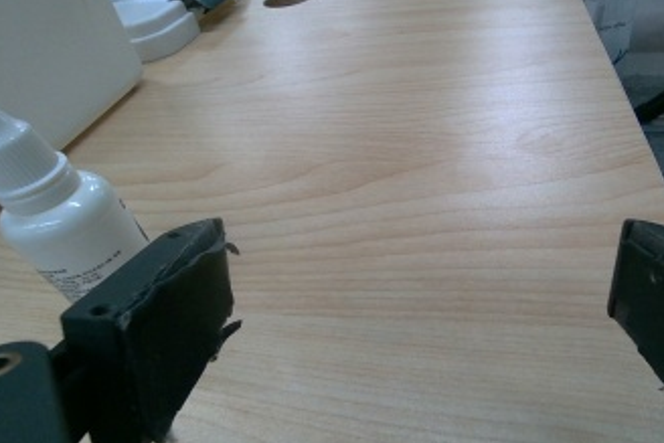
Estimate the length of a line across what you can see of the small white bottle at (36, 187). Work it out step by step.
True span ≈ 2.4 cm
Endpoints: (1, 225), (63, 159)
Span in the image = sqrt((63 - 1)^2 + (225 - 159)^2) = 91 px
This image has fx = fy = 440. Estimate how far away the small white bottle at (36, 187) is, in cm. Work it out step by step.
Depth = focal length * true span / span in the image = 440 * 2.4 / 91 = 11.6 cm
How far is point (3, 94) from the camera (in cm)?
21.7
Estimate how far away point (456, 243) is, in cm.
16.1
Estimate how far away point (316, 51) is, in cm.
31.0
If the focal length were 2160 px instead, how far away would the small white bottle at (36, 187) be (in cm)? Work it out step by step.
Depth = focal length * true span / span in the image = 2160 * 2.4 / 91 = 57.0 cm
